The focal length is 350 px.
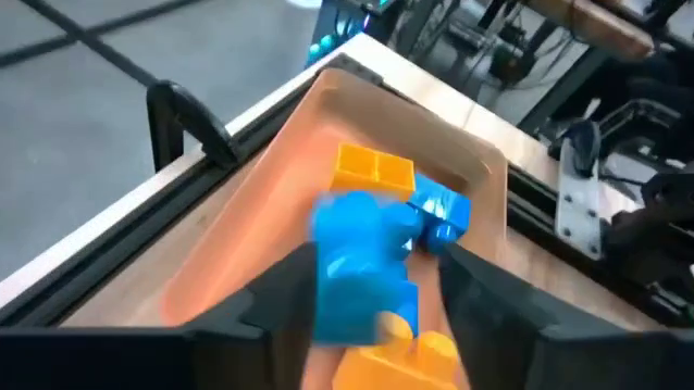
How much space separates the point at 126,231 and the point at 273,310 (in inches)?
8.62

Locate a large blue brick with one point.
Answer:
(363, 262)

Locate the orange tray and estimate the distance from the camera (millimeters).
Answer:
(271, 205), 290 millimeters

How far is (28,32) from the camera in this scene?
1.462 meters

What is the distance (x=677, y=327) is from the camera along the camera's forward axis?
339 mm

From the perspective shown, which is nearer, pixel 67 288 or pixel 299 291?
pixel 299 291

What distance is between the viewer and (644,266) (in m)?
0.326

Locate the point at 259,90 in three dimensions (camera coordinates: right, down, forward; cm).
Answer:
(-41.0, -48.8, 165.4)

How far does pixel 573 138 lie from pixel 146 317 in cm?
51.1

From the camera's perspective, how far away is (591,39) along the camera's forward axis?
1.038m

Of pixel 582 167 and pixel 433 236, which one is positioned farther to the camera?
pixel 582 167

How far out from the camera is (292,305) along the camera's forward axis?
0.073m

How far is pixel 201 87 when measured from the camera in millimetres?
1562

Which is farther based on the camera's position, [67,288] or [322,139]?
[322,139]

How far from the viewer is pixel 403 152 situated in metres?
0.367

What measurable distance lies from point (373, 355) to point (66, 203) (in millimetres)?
1268

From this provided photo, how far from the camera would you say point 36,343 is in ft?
0.112

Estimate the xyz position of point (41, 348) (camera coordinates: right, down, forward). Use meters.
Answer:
(-0.030, 0.015, 0.034)

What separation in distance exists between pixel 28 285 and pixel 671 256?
1.588ft
